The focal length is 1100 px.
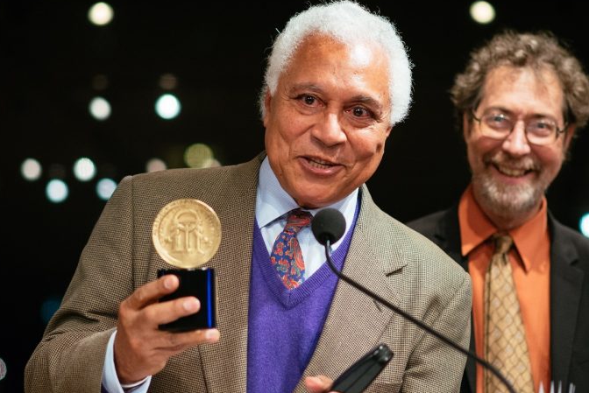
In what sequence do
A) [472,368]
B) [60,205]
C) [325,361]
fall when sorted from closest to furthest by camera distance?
[325,361]
[472,368]
[60,205]

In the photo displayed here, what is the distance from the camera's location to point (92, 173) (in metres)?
4.39

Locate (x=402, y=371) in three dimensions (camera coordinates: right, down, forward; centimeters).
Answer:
(22, 36, 224)

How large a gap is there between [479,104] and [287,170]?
1250 mm

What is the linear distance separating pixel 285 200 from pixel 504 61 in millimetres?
1320

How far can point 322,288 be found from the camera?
88.9 inches

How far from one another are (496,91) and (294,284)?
4.42 ft

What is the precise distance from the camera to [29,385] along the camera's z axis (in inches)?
83.0

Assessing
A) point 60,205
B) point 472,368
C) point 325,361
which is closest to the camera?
point 325,361

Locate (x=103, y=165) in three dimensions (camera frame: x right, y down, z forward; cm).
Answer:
(-75, -12, 439)

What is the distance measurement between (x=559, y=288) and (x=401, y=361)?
112cm

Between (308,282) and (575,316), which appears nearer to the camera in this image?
(308,282)

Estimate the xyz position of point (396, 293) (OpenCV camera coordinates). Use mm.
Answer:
(212, 203, 2282)

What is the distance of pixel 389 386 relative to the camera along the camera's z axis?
220cm

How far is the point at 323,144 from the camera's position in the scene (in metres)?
2.28

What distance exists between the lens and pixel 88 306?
2160mm

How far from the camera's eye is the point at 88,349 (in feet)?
6.44

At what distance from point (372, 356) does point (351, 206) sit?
0.70 m

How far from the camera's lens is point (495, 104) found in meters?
3.32

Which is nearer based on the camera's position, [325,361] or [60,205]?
[325,361]

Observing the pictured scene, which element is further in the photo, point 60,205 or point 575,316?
point 60,205

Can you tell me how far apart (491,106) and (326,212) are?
1.50m

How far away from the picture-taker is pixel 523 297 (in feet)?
10.5
